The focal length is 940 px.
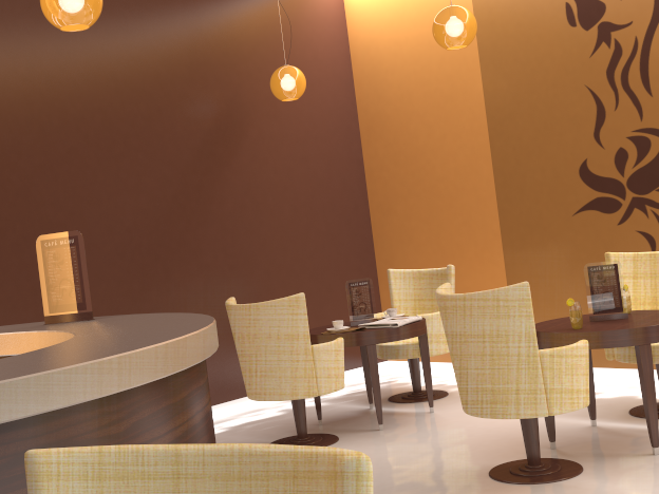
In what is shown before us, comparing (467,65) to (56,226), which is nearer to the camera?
(56,226)

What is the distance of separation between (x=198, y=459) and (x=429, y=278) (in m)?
6.05

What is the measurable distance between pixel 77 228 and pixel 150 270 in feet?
2.44

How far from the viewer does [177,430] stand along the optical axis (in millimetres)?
2833

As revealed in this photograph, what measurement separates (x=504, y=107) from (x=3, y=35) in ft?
12.8

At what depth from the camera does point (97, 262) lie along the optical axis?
679cm

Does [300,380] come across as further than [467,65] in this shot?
No

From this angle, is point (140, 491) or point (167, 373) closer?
point (140, 491)

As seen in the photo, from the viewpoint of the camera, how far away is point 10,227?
6.16 meters

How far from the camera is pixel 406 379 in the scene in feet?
27.5

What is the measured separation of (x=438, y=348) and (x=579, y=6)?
277 centimetres

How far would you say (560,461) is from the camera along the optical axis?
5.05m

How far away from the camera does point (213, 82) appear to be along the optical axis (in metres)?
7.83

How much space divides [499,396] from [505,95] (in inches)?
143

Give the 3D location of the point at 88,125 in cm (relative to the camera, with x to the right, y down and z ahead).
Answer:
(-178, -90, 683)

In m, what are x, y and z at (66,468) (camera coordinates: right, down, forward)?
(-0.49, 0.41, 1.74)

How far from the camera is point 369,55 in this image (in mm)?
8780

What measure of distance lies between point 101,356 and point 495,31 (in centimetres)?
589

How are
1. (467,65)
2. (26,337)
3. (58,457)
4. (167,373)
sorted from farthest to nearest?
(467,65)
(26,337)
(167,373)
(58,457)

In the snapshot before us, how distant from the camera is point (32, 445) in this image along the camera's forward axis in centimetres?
230

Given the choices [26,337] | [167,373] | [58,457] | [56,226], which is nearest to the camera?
[58,457]

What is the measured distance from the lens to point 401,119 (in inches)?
336

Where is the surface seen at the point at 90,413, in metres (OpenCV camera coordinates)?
(-0.63, 0.44, 2.46)
